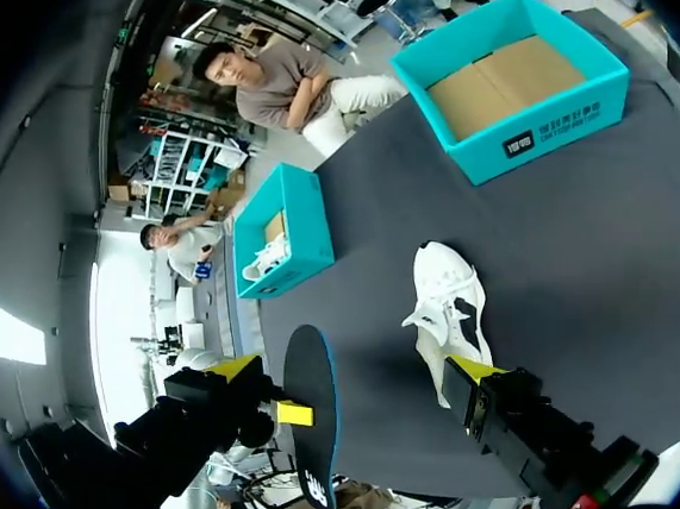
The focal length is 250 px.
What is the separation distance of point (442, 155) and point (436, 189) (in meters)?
0.079

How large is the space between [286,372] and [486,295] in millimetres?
343

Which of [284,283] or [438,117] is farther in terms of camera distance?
[284,283]

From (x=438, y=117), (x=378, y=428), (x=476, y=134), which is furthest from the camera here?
(x=378, y=428)

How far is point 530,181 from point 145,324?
16.396 ft

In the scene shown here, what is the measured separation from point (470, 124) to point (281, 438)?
123.1cm

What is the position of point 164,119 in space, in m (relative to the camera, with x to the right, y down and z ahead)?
(-2.305, -1.788, 2.320)

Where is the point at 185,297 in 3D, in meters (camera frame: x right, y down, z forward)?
(-1.575, 0.415, 2.163)

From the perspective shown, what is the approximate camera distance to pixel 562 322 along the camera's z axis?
0.268m

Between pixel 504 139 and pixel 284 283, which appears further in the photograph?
pixel 284 283

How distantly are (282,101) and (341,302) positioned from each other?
101.9cm

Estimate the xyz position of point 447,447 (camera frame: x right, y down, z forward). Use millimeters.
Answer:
(217, 400, 368)

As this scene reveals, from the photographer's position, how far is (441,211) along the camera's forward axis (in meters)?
0.457

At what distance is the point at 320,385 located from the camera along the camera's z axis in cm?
22.6

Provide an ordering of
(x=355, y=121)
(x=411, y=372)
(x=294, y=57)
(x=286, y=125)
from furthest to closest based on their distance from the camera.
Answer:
(x=355, y=121) > (x=286, y=125) > (x=294, y=57) > (x=411, y=372)

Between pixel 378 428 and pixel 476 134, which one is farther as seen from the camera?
pixel 378 428

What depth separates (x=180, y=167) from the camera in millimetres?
3075

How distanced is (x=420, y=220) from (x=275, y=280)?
43.0 centimetres

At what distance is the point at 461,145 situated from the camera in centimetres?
29.8

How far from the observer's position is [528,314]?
317mm

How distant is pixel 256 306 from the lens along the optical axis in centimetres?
99.3

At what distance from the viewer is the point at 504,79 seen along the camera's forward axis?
13.54 inches

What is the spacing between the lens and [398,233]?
20.80 inches
